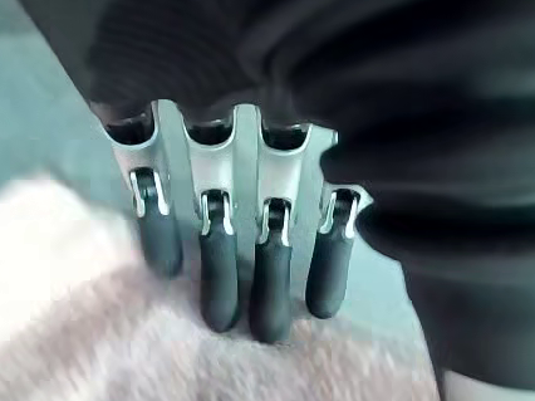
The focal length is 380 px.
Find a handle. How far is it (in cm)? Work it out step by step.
Pixel: (219, 239)
Endpoints: (201, 261), (236, 260)
Span in the image = √((236 - 201)² + (261 - 260)²) = 35 px
Real span ≈ 1.3 cm
Depth = focal length × real span / span in the image = 380 × 1.3 / 35 = 14.1 cm
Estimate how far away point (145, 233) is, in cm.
14.7
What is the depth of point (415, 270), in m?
0.061
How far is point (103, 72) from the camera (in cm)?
9.9
